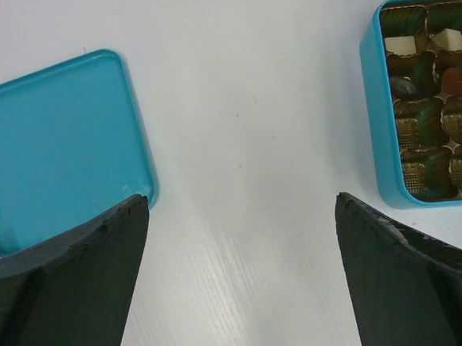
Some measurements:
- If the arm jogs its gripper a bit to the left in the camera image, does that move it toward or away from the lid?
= toward
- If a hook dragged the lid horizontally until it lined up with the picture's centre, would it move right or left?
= right
